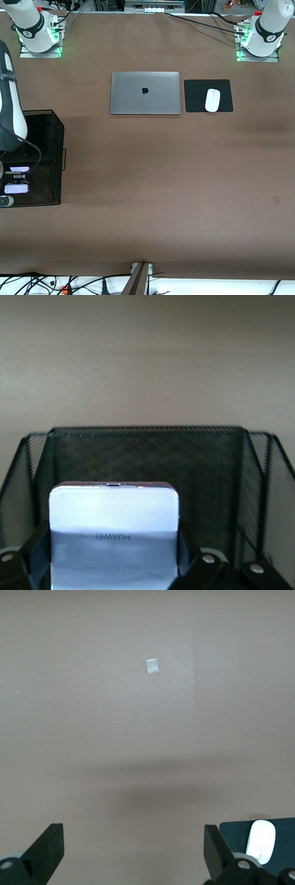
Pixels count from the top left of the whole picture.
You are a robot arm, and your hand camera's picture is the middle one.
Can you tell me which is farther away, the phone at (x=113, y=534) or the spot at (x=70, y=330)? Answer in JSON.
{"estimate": "spot at (x=70, y=330)"}

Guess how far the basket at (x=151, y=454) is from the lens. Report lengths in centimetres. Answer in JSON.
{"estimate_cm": 30.1}

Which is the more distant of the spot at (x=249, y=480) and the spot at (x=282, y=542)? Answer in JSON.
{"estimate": "spot at (x=249, y=480)"}

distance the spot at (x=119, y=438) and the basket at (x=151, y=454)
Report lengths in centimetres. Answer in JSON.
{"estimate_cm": 4.5}

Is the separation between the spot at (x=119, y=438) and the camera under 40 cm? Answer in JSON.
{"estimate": true}

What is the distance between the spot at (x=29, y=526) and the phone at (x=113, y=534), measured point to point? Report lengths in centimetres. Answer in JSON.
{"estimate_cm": 12.7}

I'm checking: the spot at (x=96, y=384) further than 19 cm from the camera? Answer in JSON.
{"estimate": true}

